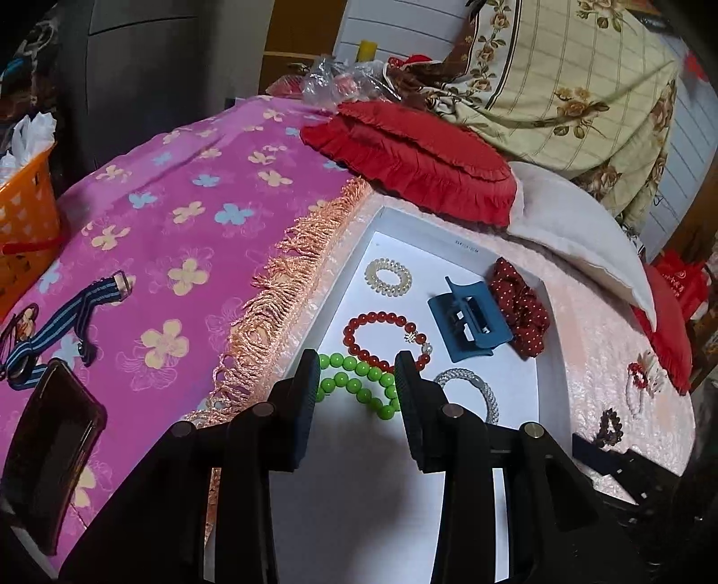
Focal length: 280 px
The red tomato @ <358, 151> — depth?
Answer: I'd need a view that shows the red tomato, and this one doesn't.
Do you have the dark red dotted scrunchie in sight?
Answer: Yes.
Locate the white tray and estimate the distance from the camera (inches).
Answer: <395, 225>, 11.2 inches
What's the length of the vector from the pink flowered cover @ <180, 216> to the spot at <372, 198>?
Answer: Estimated: 9.3 inches.
Give a pixel on a red frilled cushion, and its distance along the optical axis in inches.
Answer: <418, 157>, 13.2 inches
